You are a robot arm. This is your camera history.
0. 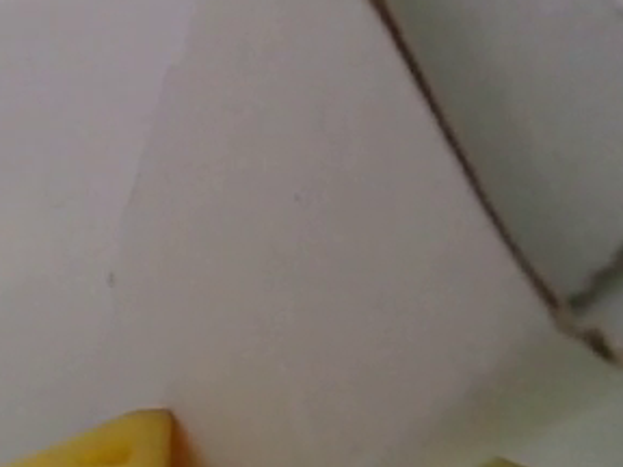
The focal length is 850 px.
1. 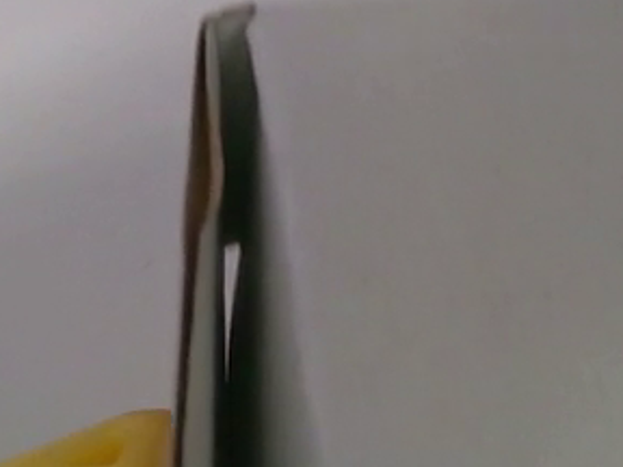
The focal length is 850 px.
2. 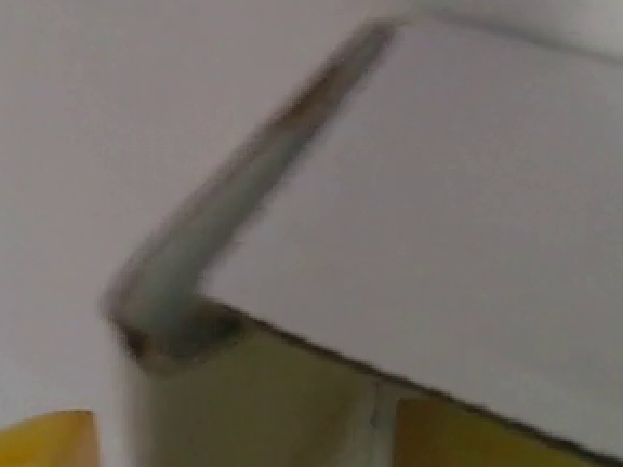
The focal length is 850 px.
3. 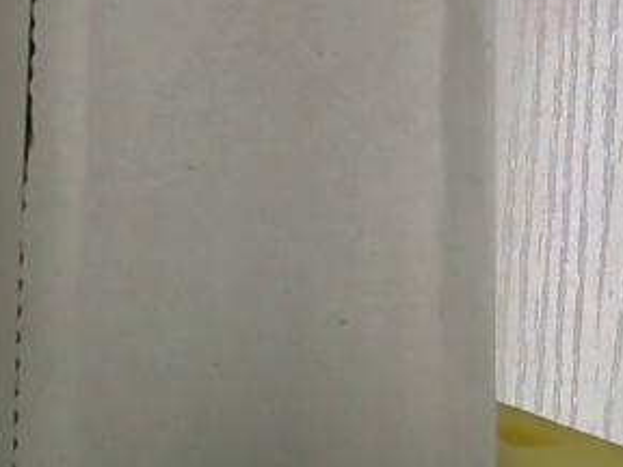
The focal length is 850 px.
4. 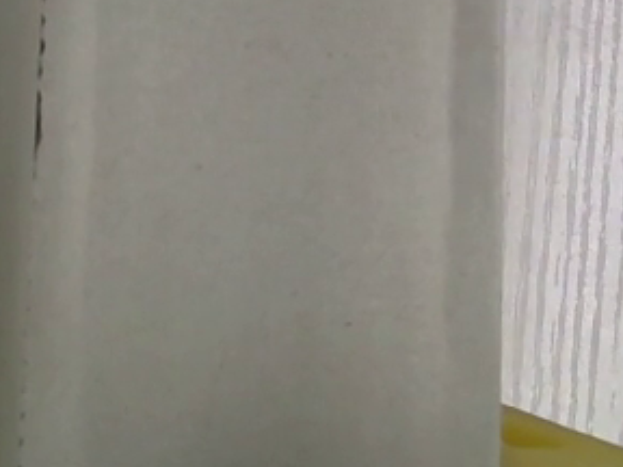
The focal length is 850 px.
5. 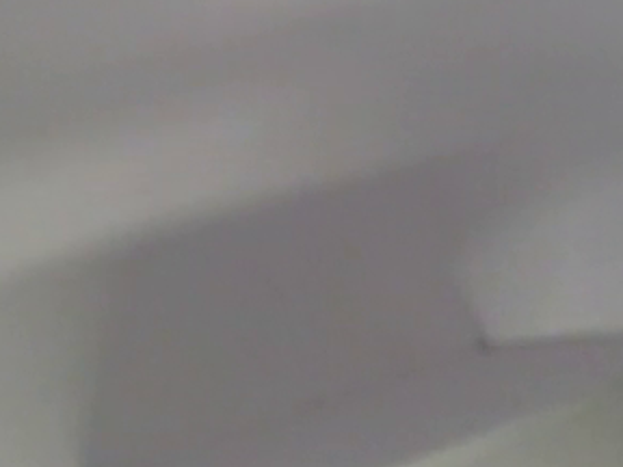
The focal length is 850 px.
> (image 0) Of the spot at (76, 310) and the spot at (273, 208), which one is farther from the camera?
Depth comparison of the spot at (273, 208) and the spot at (76, 310): the farther is the spot at (76, 310).
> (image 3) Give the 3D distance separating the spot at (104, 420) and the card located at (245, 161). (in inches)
The estimated distance from the card located at (245, 161) to the spot at (104, 420) is 0.9in.
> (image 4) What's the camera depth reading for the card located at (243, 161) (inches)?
The card located at (243, 161) is at a depth of 2.6in.
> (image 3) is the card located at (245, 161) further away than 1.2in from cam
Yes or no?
Yes
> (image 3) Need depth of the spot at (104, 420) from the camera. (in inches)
The spot at (104, 420) lies at roughly 2.6in from the camera.
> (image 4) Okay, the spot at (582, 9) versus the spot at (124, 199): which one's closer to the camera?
Between the spot at (582, 9) and the spot at (124, 199), the one closer to the camera is the spot at (124, 199).
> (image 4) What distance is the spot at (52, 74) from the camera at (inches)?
The depth of the spot at (52, 74) is 2.4in.
